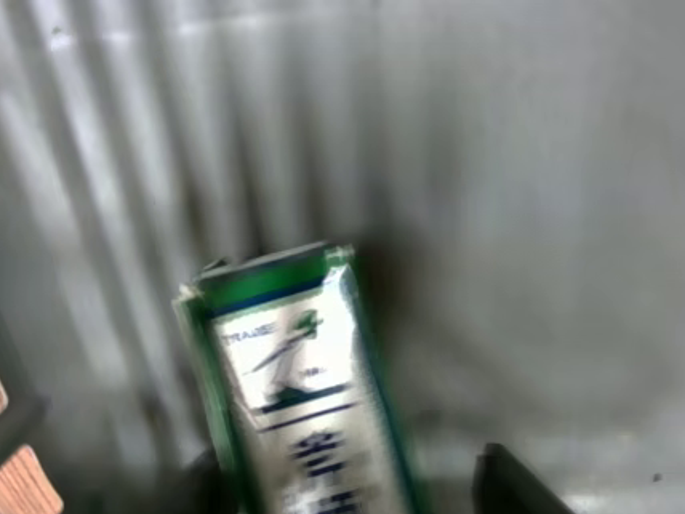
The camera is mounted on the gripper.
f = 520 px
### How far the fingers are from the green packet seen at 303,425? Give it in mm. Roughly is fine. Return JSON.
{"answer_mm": 21}

